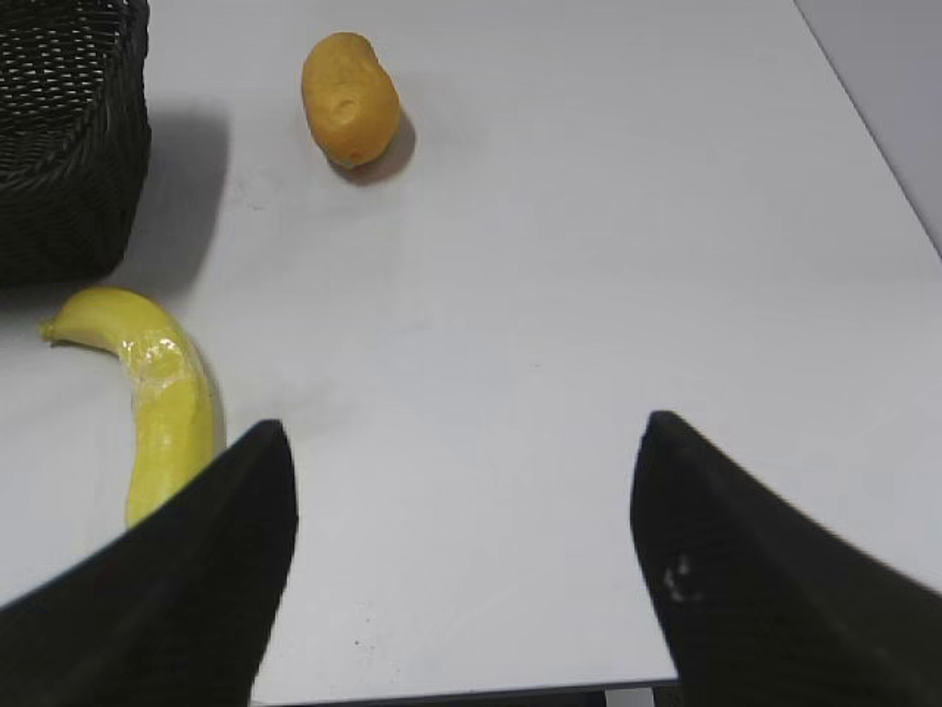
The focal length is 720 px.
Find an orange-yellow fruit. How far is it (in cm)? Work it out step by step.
Position in the image: (351, 97)
Opposite edges: (308, 121), (392, 79)
Apparent size = sqrt((392 - 308)^2 + (121 - 79)^2) = 94 px
Real size: about 5.9 cm
Depth = focal length * real size / apparent size = 720 * 5.9 / 94 = 45.2 cm
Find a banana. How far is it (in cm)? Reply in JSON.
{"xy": [155, 413], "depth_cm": 34.1}
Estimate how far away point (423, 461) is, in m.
0.347
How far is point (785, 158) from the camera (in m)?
0.442
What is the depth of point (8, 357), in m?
0.413
